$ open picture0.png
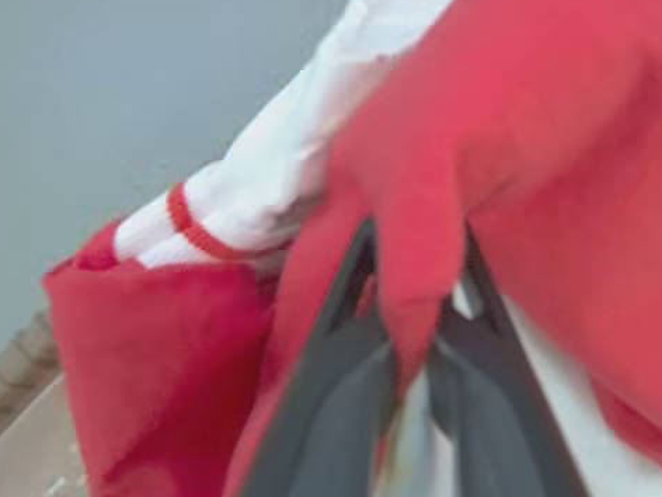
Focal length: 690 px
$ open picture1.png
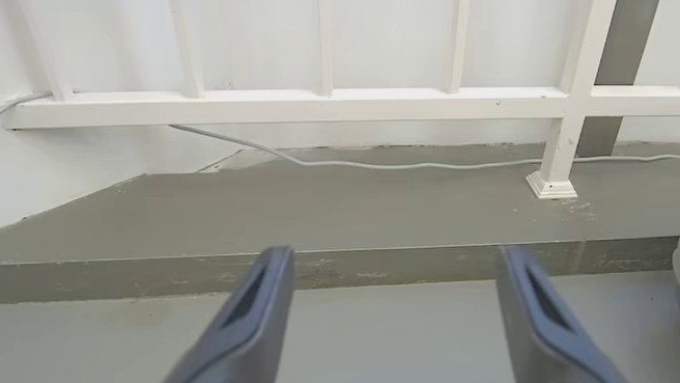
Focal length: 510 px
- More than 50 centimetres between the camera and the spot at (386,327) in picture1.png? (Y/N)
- Y.
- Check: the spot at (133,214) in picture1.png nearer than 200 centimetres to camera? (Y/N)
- Y.
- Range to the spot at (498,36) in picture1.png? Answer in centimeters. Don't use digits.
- Ninety-seven centimetres.
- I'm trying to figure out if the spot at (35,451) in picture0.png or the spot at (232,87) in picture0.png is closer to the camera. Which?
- The spot at (35,451) in picture0.png.
